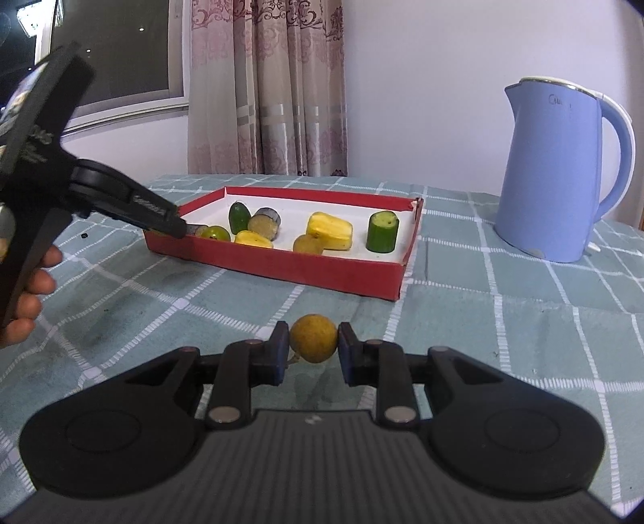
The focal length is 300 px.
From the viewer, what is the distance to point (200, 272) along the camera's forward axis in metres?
0.30

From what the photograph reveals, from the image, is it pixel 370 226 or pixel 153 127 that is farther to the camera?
pixel 153 127

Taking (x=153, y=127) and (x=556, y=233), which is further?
(x=153, y=127)

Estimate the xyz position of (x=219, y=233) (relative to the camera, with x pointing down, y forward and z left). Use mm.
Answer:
(-22, 309, 97)

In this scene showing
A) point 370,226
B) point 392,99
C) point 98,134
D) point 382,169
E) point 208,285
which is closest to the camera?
point 208,285

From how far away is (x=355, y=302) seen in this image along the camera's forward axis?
0.25 m

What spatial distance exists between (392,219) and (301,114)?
2.948 ft

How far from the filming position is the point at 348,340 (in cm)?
10.9

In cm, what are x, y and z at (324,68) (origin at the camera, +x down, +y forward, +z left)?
(-77.1, 107.3, -5.4)

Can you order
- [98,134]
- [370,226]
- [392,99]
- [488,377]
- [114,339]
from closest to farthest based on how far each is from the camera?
[488,377]
[114,339]
[370,226]
[98,134]
[392,99]

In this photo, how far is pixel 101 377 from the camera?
16.4 centimetres

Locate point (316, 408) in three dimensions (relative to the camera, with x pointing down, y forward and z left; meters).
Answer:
(0.088, 0.157, -0.003)

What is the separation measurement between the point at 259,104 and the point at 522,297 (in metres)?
0.97

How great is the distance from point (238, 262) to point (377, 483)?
0.27 meters

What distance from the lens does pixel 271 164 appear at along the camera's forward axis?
1.02m

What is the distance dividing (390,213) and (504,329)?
175mm

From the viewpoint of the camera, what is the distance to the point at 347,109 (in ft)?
4.14

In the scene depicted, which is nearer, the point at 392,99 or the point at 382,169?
the point at 392,99

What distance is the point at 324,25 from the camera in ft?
3.19

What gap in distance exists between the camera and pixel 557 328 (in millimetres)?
189

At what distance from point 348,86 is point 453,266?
3.932 ft

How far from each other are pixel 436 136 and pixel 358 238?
3.150 feet

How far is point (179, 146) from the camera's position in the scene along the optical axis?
1.01 meters
